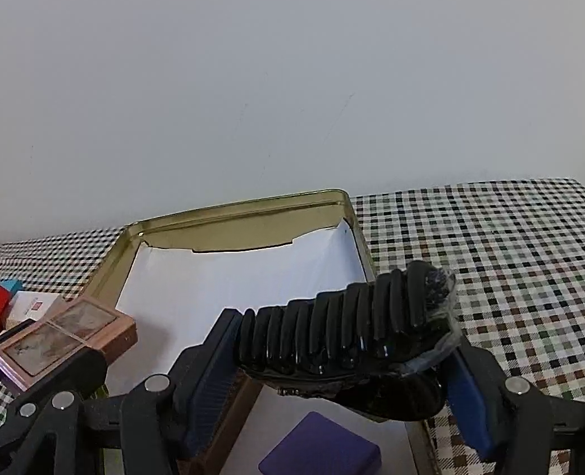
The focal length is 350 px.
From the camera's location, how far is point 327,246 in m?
0.274

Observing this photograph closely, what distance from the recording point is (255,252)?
0.292 m

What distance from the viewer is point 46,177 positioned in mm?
379

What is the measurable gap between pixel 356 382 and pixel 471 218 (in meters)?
0.265

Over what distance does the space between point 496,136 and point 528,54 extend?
4.01 inches

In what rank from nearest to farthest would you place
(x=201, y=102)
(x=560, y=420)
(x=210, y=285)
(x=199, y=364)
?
(x=560, y=420), (x=199, y=364), (x=210, y=285), (x=201, y=102)

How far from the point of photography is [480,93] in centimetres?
29.4

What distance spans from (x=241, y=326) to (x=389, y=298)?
0.047 m

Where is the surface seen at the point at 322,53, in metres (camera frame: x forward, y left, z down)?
(0.288, -0.025, -0.170)

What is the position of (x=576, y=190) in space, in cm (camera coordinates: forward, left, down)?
(30.8, -33.5, -5.3)

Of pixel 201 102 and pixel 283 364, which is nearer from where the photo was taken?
pixel 283 364

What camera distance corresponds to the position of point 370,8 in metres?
0.258

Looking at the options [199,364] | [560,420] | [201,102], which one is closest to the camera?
[560,420]

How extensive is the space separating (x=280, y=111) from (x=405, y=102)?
12.3 cm

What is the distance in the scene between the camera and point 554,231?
0.258 meters

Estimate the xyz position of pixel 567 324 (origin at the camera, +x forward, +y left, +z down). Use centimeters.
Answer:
(17.6, -18.4, 6.4)

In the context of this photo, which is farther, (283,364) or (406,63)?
(406,63)

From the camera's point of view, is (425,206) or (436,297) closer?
(436,297)

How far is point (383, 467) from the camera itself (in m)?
0.136

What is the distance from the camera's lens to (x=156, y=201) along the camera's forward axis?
390mm

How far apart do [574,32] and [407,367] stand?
40.4cm

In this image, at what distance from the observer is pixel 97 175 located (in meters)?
0.374

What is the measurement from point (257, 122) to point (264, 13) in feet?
0.360
